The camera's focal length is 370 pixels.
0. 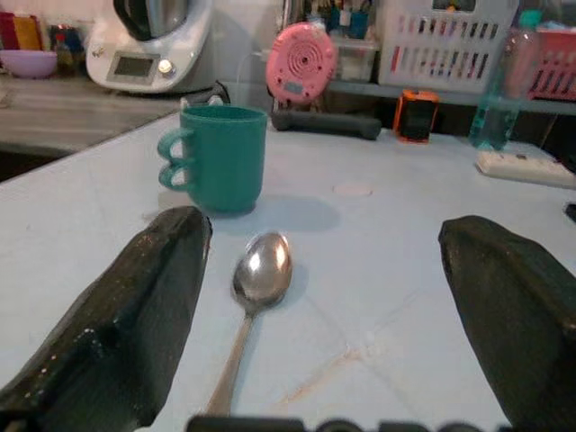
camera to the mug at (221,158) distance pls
Approximately 30.7 cm

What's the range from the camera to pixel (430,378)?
Approximately 19.3 cm

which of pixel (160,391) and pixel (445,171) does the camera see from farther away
Pixel (445,171)

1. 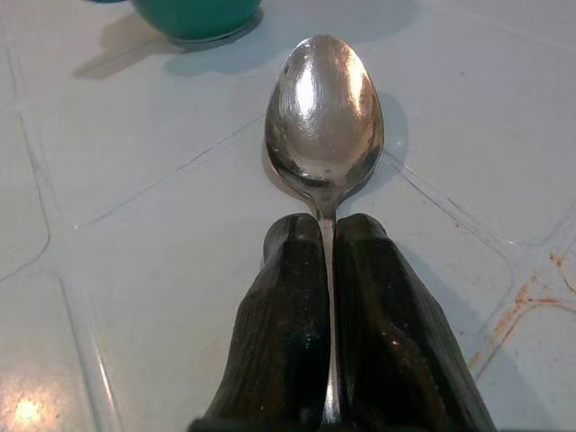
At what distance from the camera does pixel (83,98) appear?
Approximately 16.3 cm

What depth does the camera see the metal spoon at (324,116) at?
Approximately 12.0 cm

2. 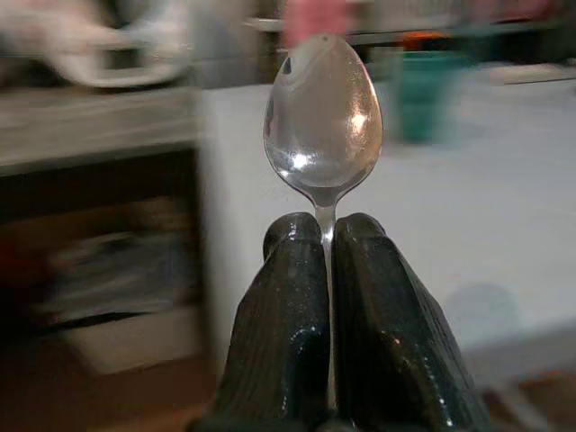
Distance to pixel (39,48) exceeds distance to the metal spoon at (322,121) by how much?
Approximately 78.9 cm

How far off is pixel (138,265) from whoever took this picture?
Approximately 94.1 cm

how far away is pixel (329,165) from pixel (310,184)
Approximately 0.9 cm

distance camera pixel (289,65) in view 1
Approximately 12.3 cm

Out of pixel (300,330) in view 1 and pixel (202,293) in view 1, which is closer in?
Pixel (300,330) in view 1

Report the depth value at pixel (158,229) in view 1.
Approximately 11.5 cm

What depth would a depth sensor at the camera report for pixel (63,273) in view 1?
Approximately 10.8 cm

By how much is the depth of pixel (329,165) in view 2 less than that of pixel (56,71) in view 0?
91.8 cm

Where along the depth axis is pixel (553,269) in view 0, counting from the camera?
Approximately 6.8 cm

